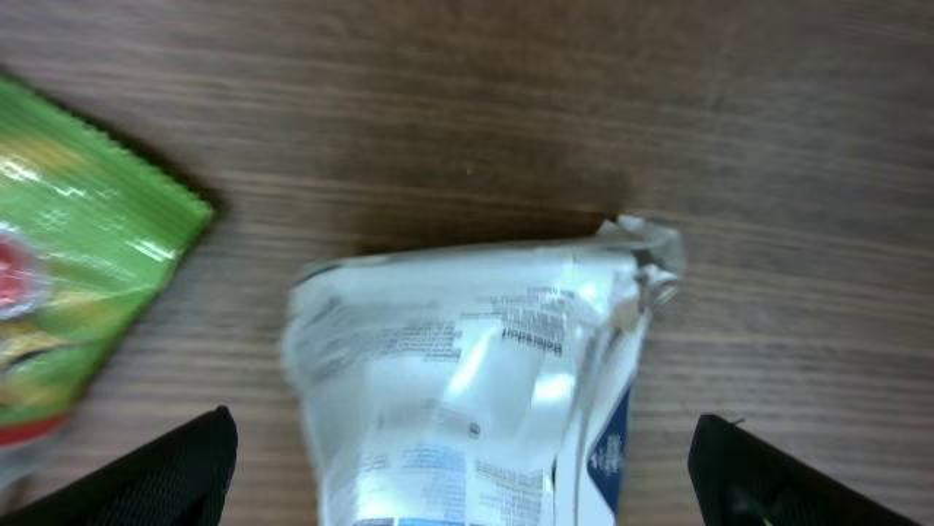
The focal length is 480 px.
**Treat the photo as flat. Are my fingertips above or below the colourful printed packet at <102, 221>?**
In the photo, the fingertips are below the colourful printed packet at <102, 221>.

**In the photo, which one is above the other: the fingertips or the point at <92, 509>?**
The fingertips appear above the point at <92, 509> in the photo.

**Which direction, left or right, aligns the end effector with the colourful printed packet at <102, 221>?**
Left, no doubt.

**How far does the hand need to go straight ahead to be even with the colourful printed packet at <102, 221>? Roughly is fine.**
2 cm along the approach axis.

